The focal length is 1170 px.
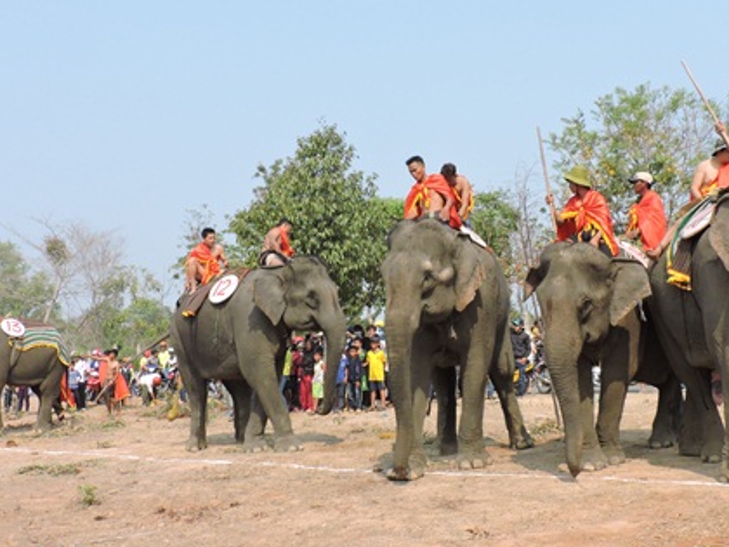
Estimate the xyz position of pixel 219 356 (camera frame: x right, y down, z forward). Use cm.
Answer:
(-202, 116, 1654)

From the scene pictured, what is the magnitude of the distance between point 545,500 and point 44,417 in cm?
1578

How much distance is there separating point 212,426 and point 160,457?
687cm

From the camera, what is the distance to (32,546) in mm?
10268

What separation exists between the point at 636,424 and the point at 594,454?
564cm

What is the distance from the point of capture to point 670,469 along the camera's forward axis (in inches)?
432

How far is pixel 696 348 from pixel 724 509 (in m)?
2.71

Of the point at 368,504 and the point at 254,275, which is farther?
the point at 254,275

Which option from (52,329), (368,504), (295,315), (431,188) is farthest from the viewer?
(52,329)

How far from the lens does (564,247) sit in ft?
36.6

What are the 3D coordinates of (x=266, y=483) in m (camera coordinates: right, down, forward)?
(-1.02, 2.20, 12.39)

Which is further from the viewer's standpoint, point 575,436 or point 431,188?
point 431,188

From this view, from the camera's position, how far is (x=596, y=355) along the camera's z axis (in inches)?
457

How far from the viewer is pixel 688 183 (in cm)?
4194

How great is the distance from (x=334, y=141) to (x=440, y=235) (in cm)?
2350

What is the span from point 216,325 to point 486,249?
5180 millimetres

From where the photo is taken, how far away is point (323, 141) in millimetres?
34804

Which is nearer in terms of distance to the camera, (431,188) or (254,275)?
(431,188)

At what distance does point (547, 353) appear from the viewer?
10.9 meters

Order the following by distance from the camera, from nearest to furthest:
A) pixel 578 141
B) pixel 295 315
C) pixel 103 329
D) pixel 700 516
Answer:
pixel 700 516 < pixel 295 315 < pixel 578 141 < pixel 103 329

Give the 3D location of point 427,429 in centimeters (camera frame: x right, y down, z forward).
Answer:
(96, 237, 1780)

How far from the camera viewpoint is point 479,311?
12368 millimetres

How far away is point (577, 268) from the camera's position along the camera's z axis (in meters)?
11.1
